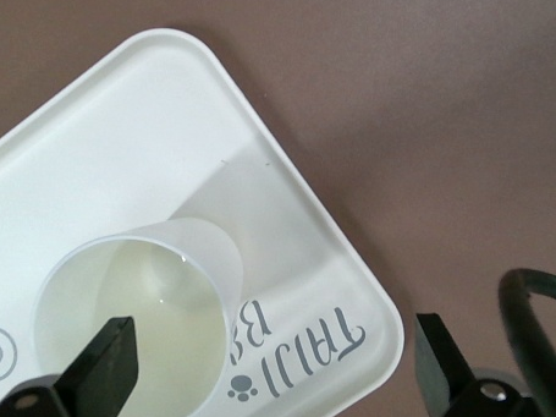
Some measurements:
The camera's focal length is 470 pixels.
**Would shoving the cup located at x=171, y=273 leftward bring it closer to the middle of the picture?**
no

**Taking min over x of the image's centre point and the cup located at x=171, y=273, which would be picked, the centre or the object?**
the object

